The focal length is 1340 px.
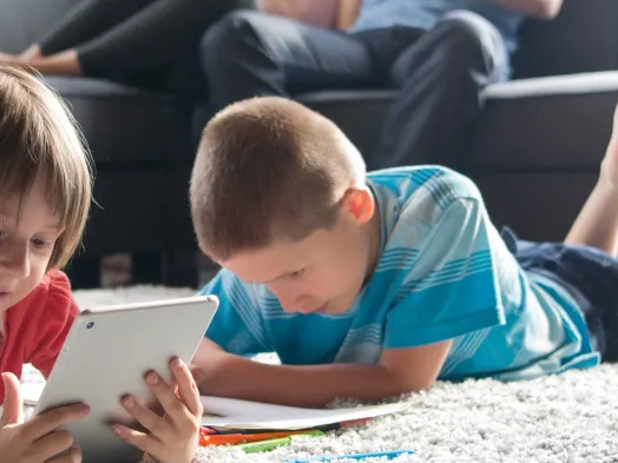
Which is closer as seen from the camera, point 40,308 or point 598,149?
point 40,308

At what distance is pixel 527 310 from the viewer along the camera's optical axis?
4.43 feet

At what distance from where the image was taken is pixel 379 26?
7.75 ft

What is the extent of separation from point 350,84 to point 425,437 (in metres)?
1.36

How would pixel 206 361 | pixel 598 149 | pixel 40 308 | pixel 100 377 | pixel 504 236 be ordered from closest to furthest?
pixel 100 377, pixel 40 308, pixel 206 361, pixel 504 236, pixel 598 149

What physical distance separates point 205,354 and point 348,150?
23 cm

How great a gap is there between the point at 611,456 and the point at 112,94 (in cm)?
134

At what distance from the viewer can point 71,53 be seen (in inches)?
89.0

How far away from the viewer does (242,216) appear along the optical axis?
1098 millimetres

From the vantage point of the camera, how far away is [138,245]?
7.20ft

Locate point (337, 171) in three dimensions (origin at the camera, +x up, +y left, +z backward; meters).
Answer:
(0.05, -0.02, -1.15)

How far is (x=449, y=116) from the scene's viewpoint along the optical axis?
207 cm

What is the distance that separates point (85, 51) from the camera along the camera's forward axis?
2244 millimetres

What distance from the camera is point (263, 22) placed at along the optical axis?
217 centimetres

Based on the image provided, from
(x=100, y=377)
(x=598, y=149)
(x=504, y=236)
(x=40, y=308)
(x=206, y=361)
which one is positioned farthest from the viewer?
(x=598, y=149)

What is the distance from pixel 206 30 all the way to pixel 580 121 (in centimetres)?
64

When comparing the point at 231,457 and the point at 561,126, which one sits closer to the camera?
the point at 231,457

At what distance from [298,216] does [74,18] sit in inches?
53.5

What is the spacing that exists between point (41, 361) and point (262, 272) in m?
0.20

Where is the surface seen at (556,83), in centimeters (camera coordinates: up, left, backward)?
(23, -38, -211)

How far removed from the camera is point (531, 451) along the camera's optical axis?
98 centimetres

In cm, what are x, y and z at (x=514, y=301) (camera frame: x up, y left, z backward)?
(-7, -20, -131)

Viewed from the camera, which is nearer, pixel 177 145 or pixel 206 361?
pixel 206 361
